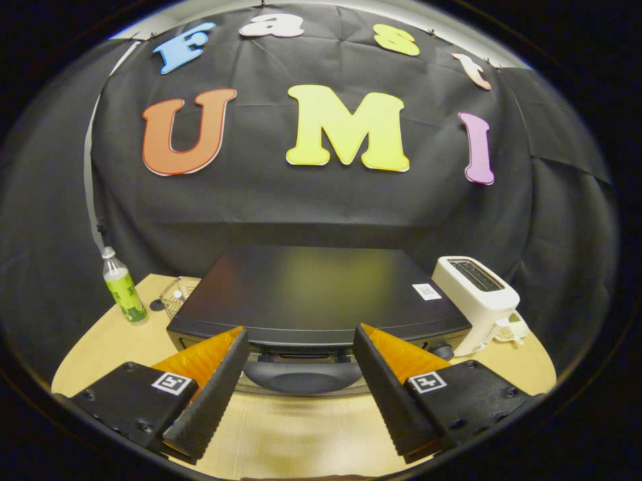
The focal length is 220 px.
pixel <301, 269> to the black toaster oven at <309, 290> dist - 5.5 cm
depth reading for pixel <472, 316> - 28.8 cm
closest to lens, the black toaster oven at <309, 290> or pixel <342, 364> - Pixel <342, 364>
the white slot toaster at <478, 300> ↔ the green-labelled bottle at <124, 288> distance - 64.9 cm
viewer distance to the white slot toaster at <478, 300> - 28.1 cm
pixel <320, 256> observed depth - 34.1 cm
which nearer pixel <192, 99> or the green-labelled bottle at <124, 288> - The green-labelled bottle at <124, 288>
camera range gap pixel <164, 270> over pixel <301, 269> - 26.0 cm
